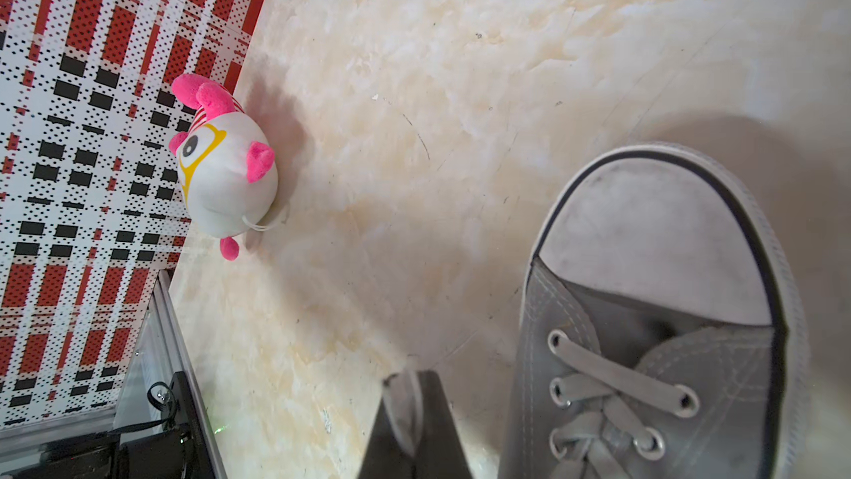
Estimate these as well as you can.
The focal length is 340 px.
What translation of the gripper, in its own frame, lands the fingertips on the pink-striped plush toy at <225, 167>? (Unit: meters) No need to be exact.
left by 0.17; down by 0.02; forward by 0.23
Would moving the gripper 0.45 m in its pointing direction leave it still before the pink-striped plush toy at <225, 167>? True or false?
False
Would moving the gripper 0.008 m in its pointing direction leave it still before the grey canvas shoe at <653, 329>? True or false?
True
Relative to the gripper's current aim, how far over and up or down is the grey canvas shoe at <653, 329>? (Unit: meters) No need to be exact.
right by 0.08; up by 0.00
